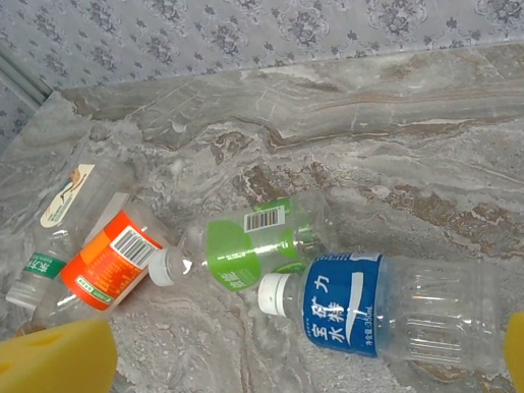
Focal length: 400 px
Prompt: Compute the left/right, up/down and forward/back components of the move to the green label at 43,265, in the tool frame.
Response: The TCP reaches the green label at 43,265 after a tool-frame translation of 0.25 m left, 0.16 m down and 0.24 m forward.

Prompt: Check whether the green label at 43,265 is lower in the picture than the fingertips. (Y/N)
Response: N.

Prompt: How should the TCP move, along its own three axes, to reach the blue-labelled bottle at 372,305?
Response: It's 0.04 m right, 0.10 m down and 0.12 m forward.

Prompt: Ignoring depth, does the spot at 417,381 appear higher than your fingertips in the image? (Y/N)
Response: N.

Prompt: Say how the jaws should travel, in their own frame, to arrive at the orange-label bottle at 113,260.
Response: The fingertips will meet the orange-label bottle at 113,260 after a gripper-frame move of 0.17 m left, 0.13 m down and 0.21 m forward.

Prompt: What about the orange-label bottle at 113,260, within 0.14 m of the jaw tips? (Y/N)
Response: N

